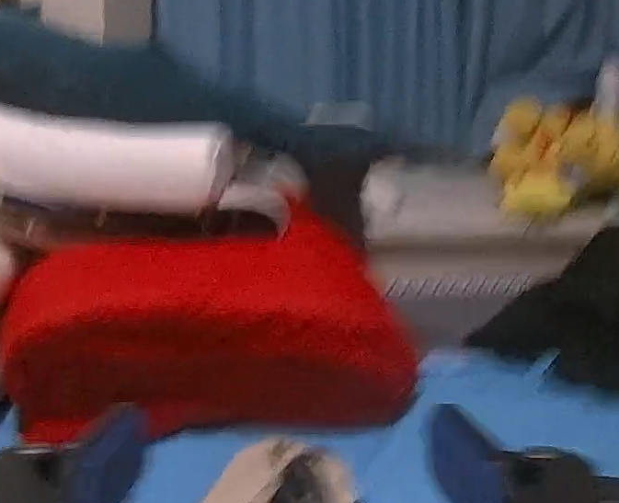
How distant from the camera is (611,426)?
0.926 metres

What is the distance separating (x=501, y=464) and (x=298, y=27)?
1970 millimetres

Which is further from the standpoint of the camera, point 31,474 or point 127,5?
point 127,5

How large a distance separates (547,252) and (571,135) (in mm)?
302

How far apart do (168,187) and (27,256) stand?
25.2 centimetres

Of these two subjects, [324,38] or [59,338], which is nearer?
[59,338]

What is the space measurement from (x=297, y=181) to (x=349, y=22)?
1.069 meters

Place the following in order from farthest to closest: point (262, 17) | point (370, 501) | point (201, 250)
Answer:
1. point (262, 17)
2. point (201, 250)
3. point (370, 501)

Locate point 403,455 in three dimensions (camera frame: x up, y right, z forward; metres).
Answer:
(-0.275, 0.127, 0.892)

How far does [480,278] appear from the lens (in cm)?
144.2

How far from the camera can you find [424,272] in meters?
1.434

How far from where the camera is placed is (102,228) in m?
0.942

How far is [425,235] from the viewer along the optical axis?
1.422m

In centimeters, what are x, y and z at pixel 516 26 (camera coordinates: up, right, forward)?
(70.8, 65.3, 201.2)

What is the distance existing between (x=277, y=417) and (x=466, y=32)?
1478mm

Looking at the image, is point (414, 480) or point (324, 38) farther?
point (324, 38)

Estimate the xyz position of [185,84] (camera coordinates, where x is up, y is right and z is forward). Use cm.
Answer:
(25.7, -19.0, 102.1)

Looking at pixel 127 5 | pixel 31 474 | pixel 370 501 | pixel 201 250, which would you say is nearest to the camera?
pixel 31 474

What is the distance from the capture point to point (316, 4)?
1.918m

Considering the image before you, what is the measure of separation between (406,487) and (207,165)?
50.4cm

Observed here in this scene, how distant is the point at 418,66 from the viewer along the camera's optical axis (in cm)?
200.0

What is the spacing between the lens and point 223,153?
0.974m

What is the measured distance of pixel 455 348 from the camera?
1.191 m
